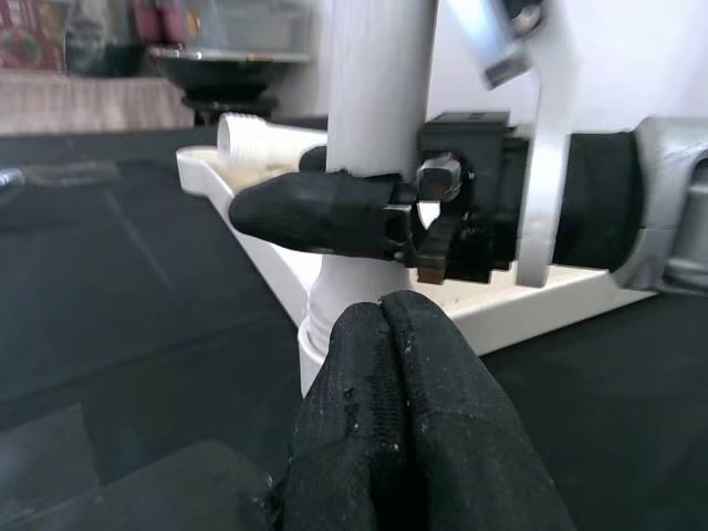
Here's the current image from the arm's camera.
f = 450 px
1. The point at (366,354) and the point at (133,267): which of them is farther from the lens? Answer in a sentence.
The point at (133,267) is further.
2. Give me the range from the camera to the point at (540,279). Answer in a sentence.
The point at (540,279) sits about 5.2 inches away.
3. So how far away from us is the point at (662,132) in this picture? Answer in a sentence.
It's about 4.8 inches away.
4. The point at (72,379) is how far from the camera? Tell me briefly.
About 7.3 inches.
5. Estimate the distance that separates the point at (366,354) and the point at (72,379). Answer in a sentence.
My estimate is 6.7 inches.
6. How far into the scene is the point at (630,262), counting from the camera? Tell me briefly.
Estimated at 4.9 inches.
